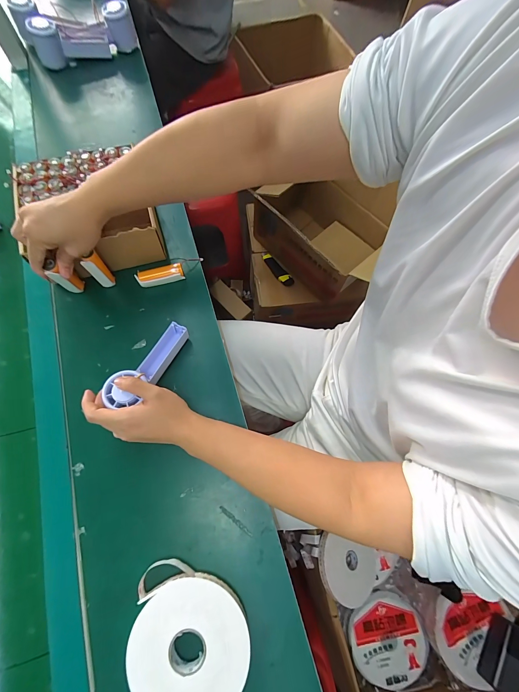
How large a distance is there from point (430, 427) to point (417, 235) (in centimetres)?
17.9

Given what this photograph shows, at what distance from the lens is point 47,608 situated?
310 mm

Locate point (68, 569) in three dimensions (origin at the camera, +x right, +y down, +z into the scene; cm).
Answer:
(-25.1, 29.4, 33.4)

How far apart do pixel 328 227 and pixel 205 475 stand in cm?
88.3

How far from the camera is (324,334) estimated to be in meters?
0.62

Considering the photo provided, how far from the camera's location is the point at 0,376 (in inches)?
16.11

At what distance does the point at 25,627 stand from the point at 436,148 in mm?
650

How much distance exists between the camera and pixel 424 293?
0.28m

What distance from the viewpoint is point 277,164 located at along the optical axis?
1.189 ft

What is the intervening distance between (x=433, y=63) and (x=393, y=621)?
1034 millimetres

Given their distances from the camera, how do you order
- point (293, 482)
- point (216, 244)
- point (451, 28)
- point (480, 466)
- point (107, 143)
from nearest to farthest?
1. point (480, 466)
2. point (451, 28)
3. point (293, 482)
4. point (107, 143)
5. point (216, 244)

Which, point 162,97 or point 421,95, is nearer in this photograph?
point 421,95

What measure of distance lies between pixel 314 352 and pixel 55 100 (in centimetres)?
83.0

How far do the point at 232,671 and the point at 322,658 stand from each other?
515 millimetres

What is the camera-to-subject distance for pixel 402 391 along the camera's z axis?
0.29 meters

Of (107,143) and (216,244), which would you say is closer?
(107,143)

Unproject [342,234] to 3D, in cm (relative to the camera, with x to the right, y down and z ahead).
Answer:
(28.0, -36.9, 100.1)

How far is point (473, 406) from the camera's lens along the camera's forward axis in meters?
0.22

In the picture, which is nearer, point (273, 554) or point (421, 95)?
point (421, 95)

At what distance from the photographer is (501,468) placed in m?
0.19

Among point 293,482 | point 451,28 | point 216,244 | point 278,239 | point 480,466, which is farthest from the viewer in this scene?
point 216,244

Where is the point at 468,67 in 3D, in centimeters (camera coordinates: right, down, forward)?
(14.6, -19.3, 22.0)

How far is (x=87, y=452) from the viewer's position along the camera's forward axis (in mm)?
371
